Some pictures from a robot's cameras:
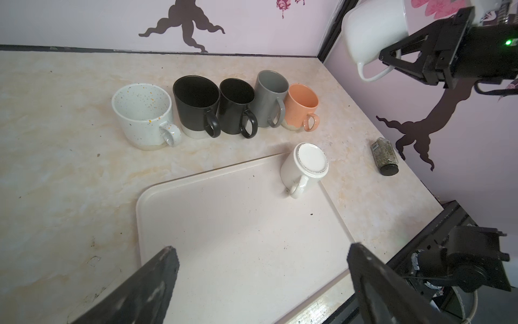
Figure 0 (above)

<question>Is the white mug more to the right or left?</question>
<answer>Left.</answer>
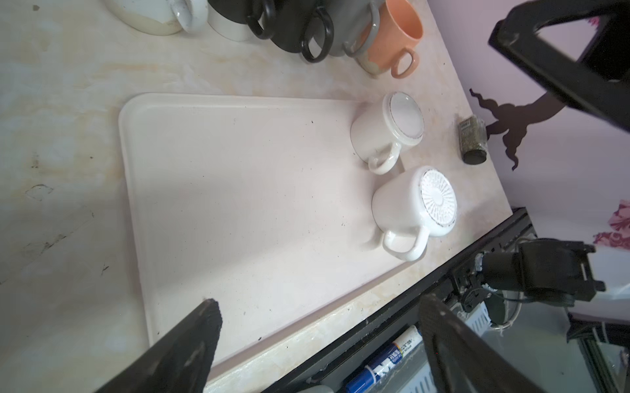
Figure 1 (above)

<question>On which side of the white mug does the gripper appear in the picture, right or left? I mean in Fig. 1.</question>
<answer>Right.</answer>
